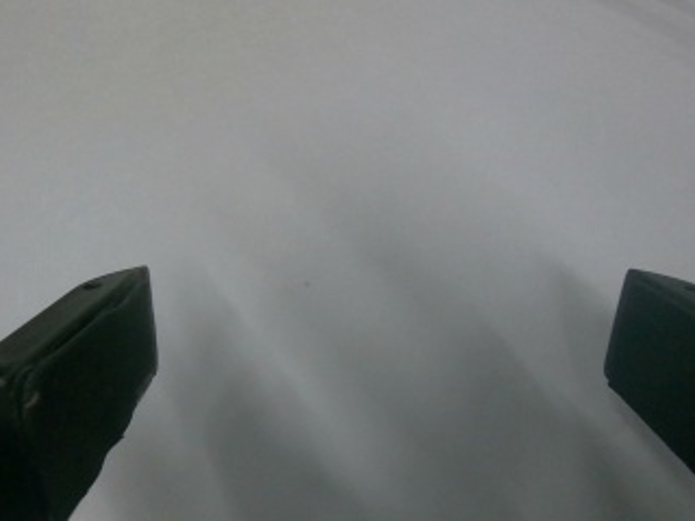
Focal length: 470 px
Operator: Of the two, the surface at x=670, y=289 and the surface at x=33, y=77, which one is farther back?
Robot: the surface at x=33, y=77
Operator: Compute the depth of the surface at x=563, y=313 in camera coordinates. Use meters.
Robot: approximately 0.120 m
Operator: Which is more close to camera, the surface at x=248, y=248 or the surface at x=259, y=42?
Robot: the surface at x=248, y=248
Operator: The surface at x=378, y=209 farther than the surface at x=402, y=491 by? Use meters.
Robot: approximately 0.032 m
